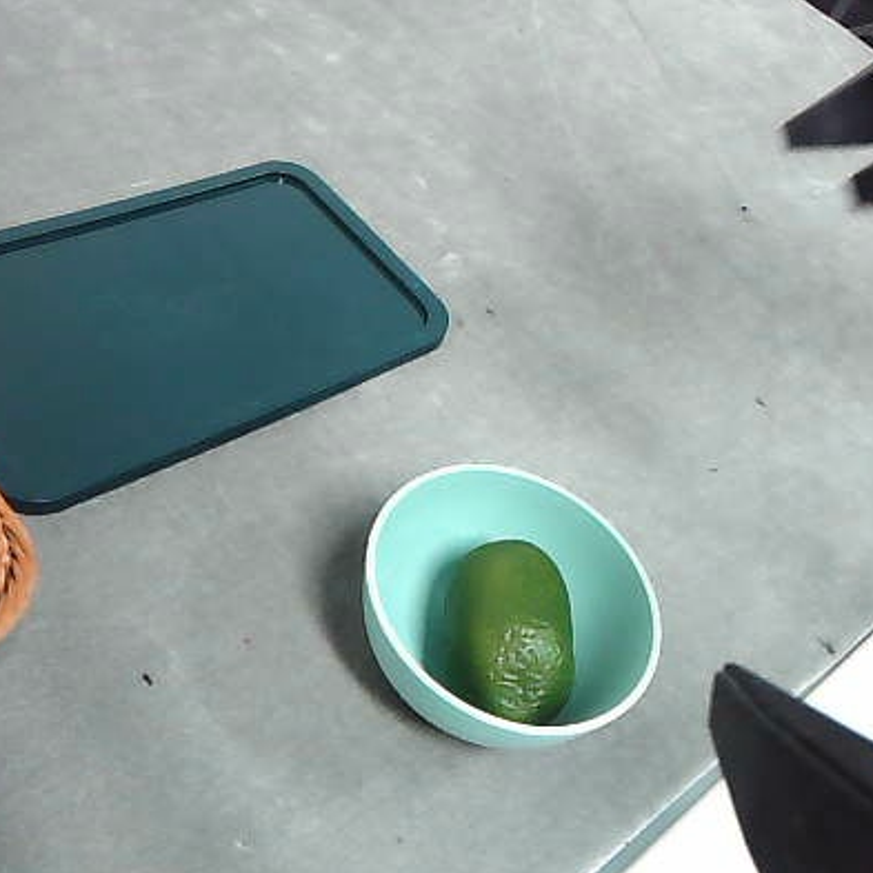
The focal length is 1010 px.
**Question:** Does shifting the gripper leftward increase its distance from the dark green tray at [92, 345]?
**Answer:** Nope

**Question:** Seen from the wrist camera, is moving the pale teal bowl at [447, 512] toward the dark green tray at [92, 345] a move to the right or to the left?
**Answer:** Left

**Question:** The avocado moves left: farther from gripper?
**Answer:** Nope

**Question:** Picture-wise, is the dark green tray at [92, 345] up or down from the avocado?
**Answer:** Up

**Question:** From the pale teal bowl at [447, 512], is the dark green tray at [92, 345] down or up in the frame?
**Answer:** Up

